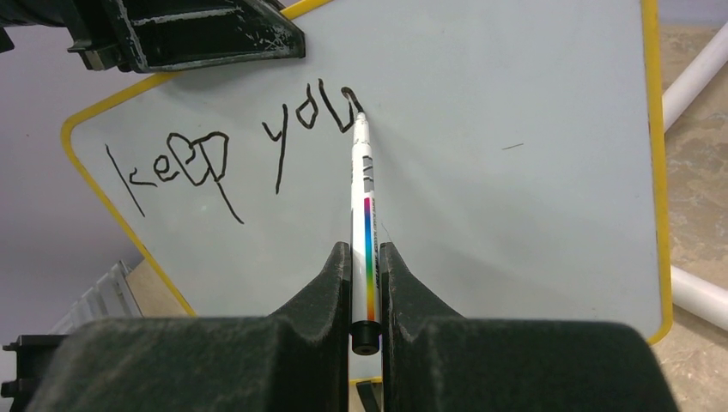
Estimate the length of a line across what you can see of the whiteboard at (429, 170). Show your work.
Real span ≈ 37.1 cm
Edge pixels: (80, 170), (664, 170)
Span in pixels = 664 - 80 = 584 px
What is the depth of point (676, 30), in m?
0.440
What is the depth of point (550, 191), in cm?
20.5
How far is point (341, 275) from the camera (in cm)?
10.7
